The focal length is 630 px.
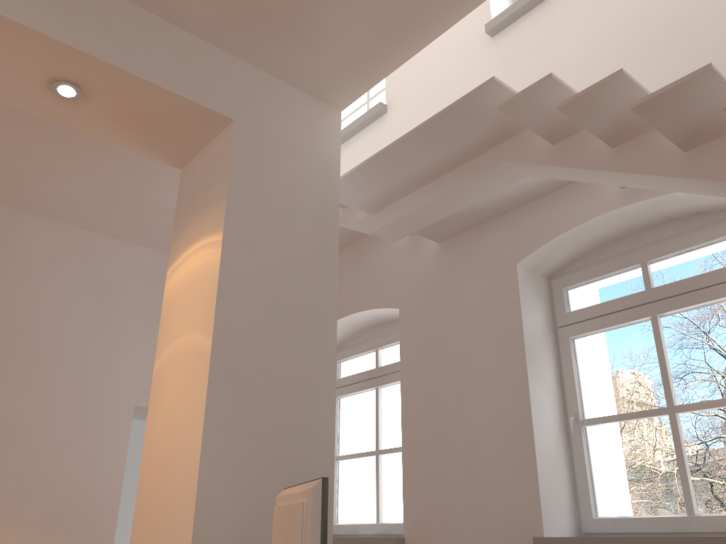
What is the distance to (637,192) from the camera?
352cm

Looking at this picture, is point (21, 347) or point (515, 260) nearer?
point (515, 260)

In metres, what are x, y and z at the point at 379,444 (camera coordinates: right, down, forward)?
(0.14, 1.40, 5.11)

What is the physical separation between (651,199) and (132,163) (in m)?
3.33

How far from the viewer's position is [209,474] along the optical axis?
2.60 metres

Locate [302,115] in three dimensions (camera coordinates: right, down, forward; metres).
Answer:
(-0.35, -0.90, 3.60)

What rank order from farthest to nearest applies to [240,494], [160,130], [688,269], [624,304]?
[688,269] → [624,304] → [160,130] → [240,494]

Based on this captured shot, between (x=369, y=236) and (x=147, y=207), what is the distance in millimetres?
1812

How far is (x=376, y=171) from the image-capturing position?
3752 mm

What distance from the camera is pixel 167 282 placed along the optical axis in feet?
11.2

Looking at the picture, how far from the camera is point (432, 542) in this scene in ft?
13.1

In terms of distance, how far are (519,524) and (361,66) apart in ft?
8.91

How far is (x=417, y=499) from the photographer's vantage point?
4.18 meters

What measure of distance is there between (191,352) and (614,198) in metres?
2.48

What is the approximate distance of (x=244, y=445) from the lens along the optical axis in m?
2.74

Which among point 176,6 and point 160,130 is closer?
point 176,6

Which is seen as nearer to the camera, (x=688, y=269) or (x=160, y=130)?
(x=160, y=130)

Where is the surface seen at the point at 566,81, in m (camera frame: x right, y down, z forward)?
(1.34, -1.25, 4.12)

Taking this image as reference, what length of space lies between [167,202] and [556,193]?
9.48 feet

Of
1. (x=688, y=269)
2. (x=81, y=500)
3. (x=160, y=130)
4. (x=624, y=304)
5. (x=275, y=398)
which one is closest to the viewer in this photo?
(x=275, y=398)

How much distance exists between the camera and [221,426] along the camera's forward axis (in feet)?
8.87

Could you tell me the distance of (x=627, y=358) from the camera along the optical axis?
18.1 feet

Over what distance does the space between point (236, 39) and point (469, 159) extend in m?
1.44
